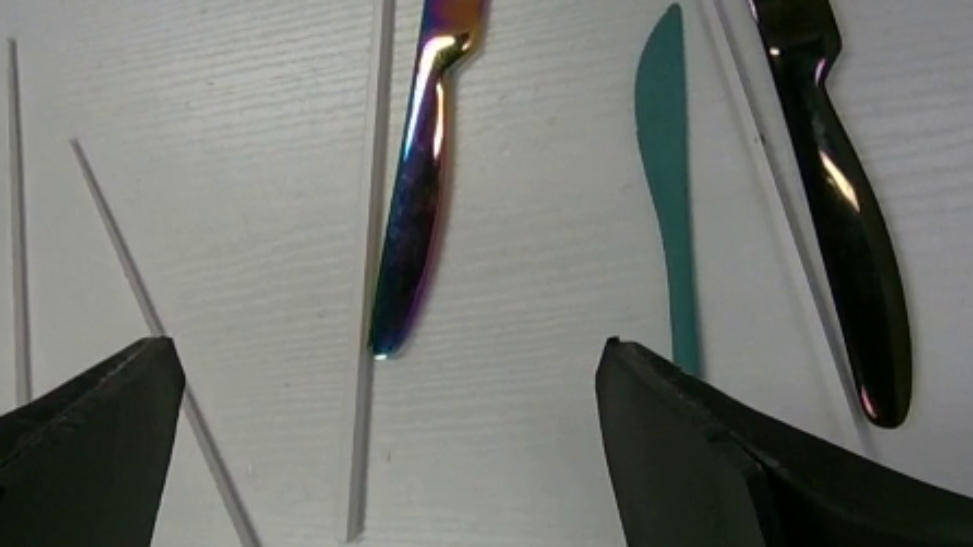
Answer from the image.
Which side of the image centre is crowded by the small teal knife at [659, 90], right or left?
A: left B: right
B
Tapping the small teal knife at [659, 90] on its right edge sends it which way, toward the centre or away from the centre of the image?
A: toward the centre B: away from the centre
A
